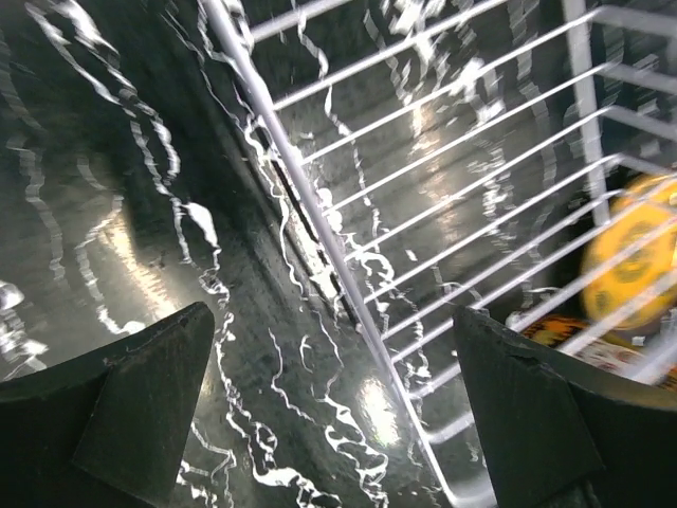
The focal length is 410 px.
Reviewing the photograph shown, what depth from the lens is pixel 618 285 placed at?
35.9 cm

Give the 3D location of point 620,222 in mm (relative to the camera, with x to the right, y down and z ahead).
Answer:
(232, -29, 337)

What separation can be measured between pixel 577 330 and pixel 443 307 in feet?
0.363

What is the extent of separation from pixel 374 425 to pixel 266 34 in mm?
267

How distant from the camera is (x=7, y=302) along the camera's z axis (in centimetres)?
19.8

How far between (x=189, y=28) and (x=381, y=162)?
4.79 inches

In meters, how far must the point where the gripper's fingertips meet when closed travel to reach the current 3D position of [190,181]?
0.114

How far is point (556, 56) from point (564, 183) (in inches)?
3.51

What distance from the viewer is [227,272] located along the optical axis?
0.233 metres

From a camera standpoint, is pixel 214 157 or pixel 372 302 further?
pixel 372 302

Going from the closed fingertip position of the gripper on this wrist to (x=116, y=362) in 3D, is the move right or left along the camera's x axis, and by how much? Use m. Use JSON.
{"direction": "left", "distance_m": 0.045}

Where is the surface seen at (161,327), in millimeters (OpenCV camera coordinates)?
(-48, 19, 111)

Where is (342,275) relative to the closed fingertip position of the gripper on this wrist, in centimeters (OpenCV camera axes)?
(0.3, -0.8, 11.1)

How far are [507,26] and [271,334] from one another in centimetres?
23.9

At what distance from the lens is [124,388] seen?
85mm

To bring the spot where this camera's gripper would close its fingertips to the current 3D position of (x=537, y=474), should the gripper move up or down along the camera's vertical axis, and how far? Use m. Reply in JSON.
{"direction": "down", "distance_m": 0.027}

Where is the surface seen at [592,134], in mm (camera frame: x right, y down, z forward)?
(188, -91, 303)

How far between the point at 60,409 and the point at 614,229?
0.386 meters

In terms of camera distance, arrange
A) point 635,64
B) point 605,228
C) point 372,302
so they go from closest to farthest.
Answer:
point 372,302
point 635,64
point 605,228

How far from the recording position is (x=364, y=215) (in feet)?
0.832

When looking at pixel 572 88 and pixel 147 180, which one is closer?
pixel 147 180

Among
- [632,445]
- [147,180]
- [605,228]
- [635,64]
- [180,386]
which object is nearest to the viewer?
[632,445]

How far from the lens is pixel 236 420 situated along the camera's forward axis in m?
0.263

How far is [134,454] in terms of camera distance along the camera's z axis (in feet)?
0.298

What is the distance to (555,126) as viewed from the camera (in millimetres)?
288

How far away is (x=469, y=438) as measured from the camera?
352 millimetres

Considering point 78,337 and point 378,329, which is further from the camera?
point 378,329
